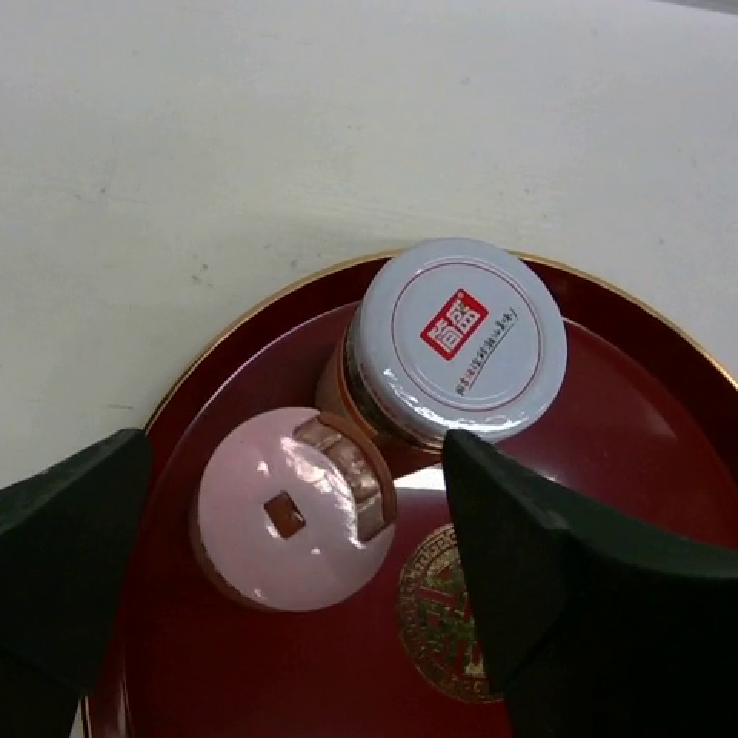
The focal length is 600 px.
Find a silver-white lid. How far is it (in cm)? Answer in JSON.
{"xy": [462, 331], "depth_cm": 16.8}
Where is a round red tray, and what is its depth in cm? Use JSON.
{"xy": [649, 429], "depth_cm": 27.5}
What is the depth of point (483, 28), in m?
0.325
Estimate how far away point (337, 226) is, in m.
0.282
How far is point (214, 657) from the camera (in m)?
0.225
